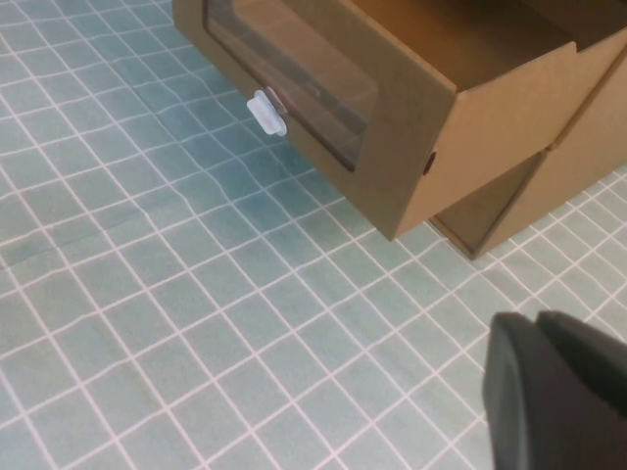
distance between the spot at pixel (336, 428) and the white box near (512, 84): Not found
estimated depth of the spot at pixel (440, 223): 61.1 centimeters
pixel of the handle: (265, 112)
